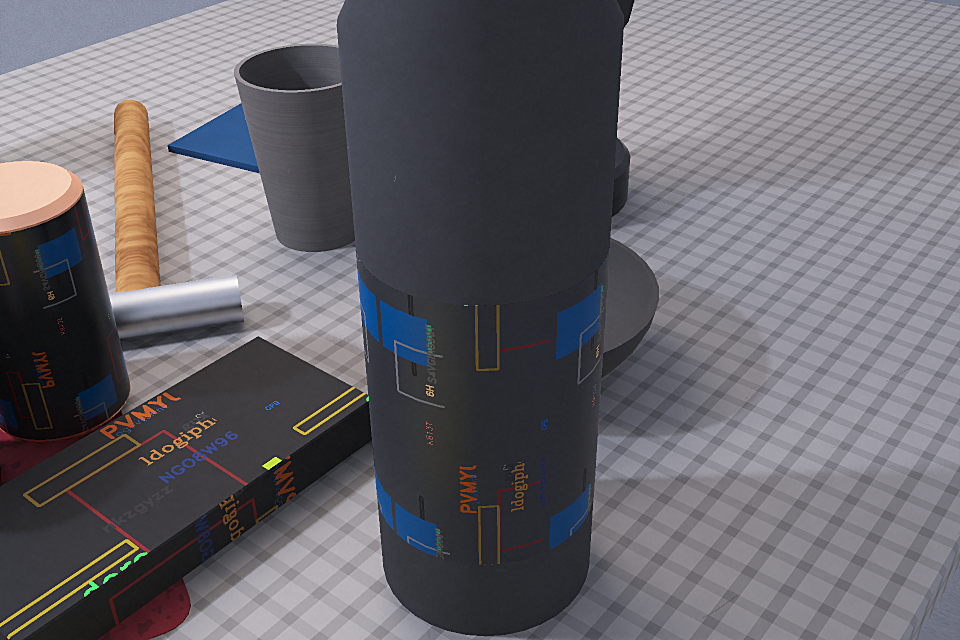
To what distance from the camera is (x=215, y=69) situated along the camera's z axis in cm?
94.0

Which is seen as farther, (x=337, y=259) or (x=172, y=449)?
(x=337, y=259)

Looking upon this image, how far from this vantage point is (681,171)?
0.765 m

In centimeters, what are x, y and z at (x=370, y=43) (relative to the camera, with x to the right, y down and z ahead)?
(-3.1, -7.9, 30.7)

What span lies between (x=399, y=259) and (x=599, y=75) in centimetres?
8.3

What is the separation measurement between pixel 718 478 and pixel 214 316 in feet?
0.927

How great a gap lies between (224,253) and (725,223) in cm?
32.0

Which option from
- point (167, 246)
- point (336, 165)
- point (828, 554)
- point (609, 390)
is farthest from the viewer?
point (167, 246)

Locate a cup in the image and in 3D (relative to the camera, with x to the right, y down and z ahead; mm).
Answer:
(300, 142), at (-104, -103, 626)

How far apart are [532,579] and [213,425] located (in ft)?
0.566

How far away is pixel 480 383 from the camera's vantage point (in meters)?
0.356

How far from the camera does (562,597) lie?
1.414 ft

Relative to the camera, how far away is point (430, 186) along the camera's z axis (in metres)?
0.319

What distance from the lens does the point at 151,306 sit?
1.915 ft

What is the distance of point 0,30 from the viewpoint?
377.1cm

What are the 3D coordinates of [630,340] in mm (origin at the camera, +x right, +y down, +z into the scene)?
(72, 10, 515)

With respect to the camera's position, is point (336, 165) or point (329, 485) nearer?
point (329, 485)

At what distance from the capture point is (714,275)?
0.648 metres
